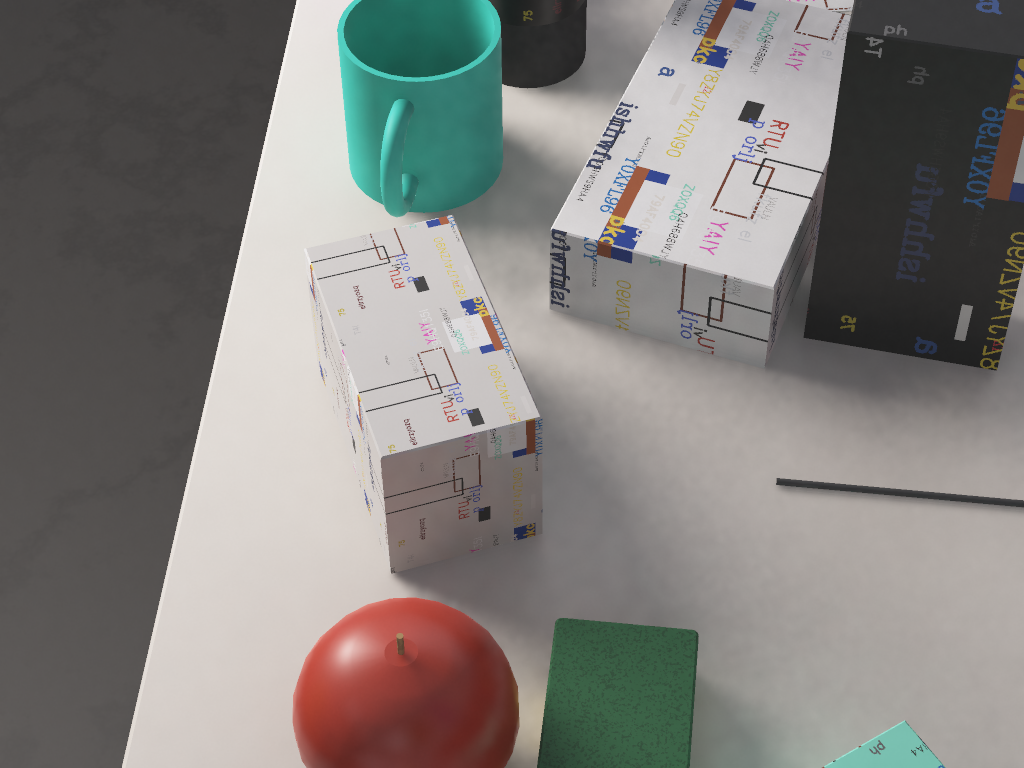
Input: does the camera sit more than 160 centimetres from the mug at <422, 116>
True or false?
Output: false
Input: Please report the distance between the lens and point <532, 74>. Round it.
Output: about 104 centimetres
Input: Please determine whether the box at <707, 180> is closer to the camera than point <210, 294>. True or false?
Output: true
